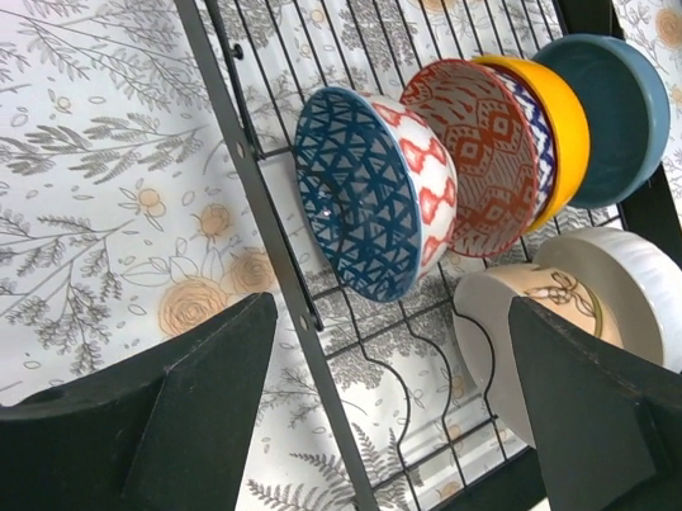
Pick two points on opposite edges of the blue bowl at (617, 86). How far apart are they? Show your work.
True span ≈ 10.1 cm
Edges: (589, 34), (629, 194)
Span in the image = √((629 − 589)² + (194 − 34)²) = 165 px
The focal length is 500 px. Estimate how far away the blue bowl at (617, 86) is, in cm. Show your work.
Distance = focal length × true span ÷ span in the image = 500 × 10.1 ÷ 165 = 30.6 cm
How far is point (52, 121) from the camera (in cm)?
27.0
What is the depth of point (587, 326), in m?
0.260
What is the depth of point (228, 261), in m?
0.303
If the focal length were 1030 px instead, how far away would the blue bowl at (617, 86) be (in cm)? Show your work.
Distance = focal length × true span ÷ span in the image = 1030 × 10.1 ÷ 165 = 63.0 cm
